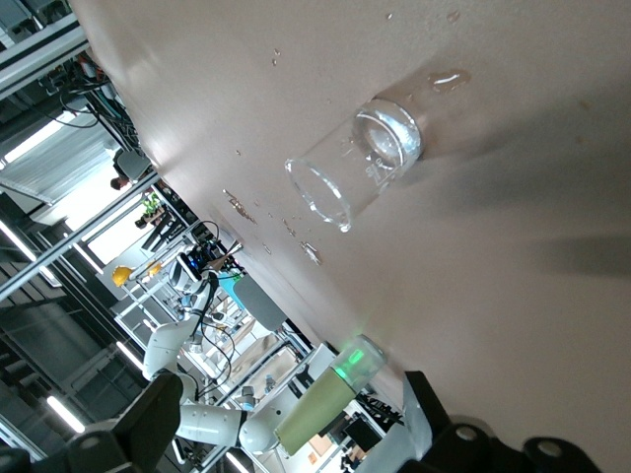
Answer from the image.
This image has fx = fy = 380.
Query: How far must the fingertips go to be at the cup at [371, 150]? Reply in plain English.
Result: Straight-line range from the fingertips to the cup at [371, 150]: 11.5 cm.
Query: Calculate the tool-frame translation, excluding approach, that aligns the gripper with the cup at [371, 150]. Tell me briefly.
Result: You'd move 3.8 cm right and 10.0 cm up.
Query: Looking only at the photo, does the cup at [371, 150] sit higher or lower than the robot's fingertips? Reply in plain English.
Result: The cup at [371, 150] is higher in the photo.
